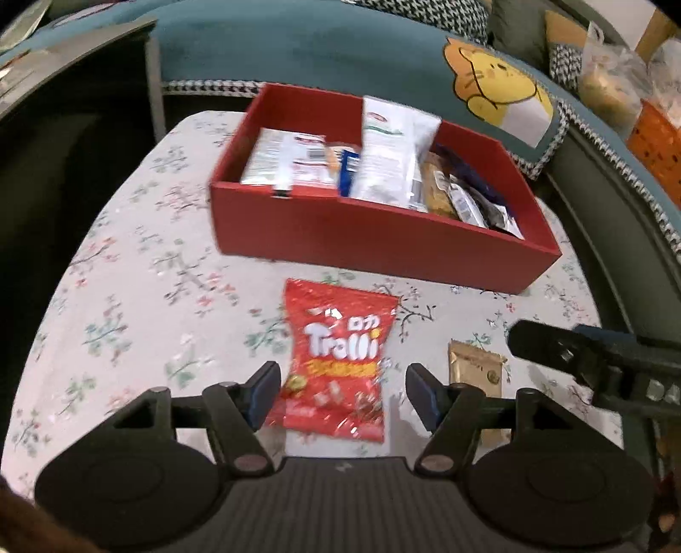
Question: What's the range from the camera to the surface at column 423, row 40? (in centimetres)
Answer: 34.9

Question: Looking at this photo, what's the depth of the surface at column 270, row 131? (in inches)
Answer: 10.1

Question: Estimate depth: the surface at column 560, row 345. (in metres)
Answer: 0.105

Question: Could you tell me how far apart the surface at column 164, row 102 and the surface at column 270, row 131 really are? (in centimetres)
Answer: 30.3

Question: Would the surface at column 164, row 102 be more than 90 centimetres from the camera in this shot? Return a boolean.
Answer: false

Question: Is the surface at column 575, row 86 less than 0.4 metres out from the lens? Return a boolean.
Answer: false

